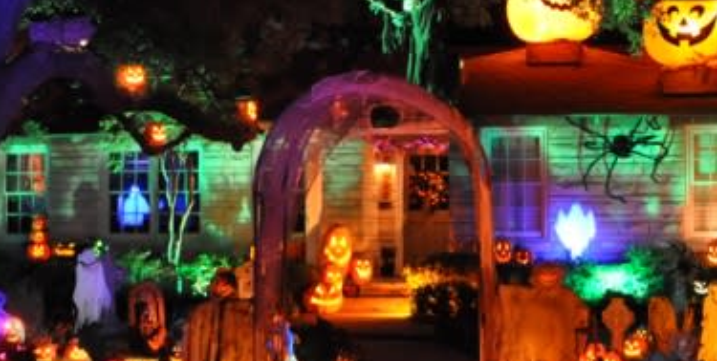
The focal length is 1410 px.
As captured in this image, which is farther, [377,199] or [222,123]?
[377,199]

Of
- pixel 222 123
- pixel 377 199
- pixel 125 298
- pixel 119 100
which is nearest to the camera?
pixel 119 100

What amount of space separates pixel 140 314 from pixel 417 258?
32.2ft

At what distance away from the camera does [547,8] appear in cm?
2130

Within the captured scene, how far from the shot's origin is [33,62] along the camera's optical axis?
14.3m

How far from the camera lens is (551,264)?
11.8 metres

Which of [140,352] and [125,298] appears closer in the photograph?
[140,352]

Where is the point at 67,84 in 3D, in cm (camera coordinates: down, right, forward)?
(-169, -513, 2467)

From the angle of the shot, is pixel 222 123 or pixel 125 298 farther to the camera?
pixel 125 298

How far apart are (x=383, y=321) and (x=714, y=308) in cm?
799

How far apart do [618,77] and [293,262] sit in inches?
278

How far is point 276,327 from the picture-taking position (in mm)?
12044

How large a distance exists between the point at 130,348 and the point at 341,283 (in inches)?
246

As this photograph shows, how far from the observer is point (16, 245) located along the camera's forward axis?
28.8m

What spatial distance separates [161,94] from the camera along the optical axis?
1738cm

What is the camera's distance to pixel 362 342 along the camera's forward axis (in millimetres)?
20384

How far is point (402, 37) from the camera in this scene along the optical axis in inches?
1025

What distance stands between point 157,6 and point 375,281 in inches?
406

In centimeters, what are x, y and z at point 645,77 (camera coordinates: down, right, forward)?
(-190, 527, 2642)

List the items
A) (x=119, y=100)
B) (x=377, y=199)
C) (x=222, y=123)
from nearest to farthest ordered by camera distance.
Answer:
(x=119, y=100), (x=222, y=123), (x=377, y=199)

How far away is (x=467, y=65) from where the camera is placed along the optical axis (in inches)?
1070

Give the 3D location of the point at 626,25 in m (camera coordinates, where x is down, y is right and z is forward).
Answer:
(-2.71, 4.68, 25.13)

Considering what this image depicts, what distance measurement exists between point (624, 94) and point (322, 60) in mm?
7193
